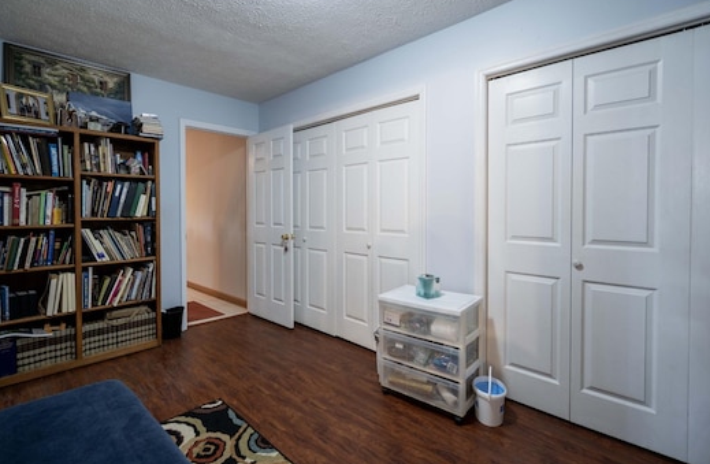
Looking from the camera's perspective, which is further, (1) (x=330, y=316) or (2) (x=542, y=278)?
(1) (x=330, y=316)

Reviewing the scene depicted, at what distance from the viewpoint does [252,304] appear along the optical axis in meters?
3.95

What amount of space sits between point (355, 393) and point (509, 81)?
7.32ft

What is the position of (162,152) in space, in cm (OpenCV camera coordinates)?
(-188, -77, 318)

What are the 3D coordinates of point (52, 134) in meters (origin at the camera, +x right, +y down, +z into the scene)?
(-2.26, -0.72, 2.37)

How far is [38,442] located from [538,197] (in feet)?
8.28

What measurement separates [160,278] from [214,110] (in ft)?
6.05

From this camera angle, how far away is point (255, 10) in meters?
2.10

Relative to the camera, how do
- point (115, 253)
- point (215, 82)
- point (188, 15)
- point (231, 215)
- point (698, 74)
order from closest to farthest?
point (698, 74)
point (188, 15)
point (115, 253)
point (215, 82)
point (231, 215)

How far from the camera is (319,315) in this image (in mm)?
3474

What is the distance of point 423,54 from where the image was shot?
102 inches

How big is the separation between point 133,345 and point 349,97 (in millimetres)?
2835

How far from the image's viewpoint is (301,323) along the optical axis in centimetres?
365

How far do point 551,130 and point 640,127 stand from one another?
0.39 m

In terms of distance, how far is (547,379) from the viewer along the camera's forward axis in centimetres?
218

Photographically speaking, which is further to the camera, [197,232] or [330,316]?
[197,232]

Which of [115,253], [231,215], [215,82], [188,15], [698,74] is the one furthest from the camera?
[231,215]

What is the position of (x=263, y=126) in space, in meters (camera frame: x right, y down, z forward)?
(-1.10, -1.24, 3.97)

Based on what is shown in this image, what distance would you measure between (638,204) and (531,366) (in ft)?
3.52

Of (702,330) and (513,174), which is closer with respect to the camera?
(702,330)

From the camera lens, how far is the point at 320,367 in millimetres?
2691

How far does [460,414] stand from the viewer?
2.06 metres

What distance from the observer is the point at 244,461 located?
5.41ft
